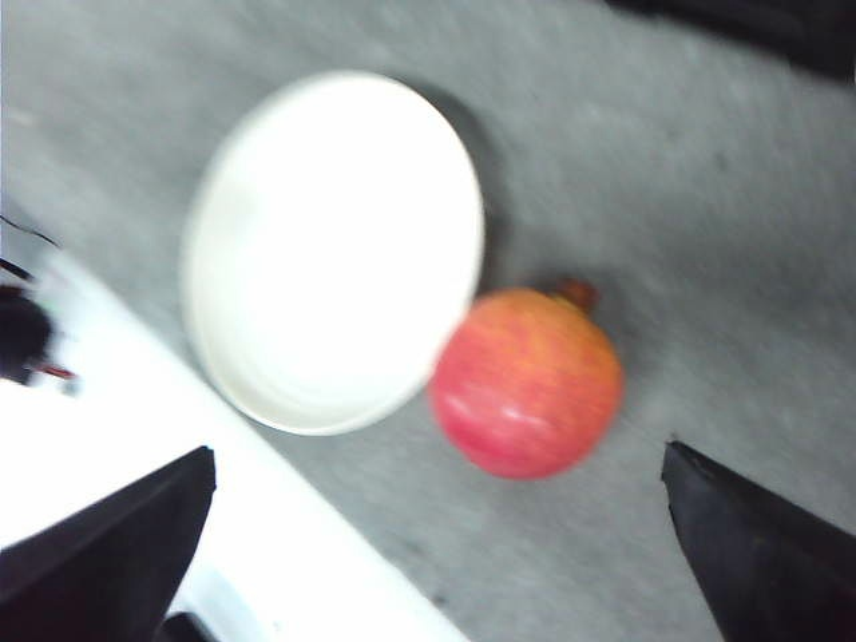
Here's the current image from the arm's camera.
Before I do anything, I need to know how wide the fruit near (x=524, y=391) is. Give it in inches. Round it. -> roughly 3 inches
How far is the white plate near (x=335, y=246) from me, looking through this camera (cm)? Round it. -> roughly 36 centimeters
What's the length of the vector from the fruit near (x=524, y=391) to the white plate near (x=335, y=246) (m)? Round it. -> roughly 0.18 meters
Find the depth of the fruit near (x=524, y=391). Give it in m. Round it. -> roughly 0.23 meters
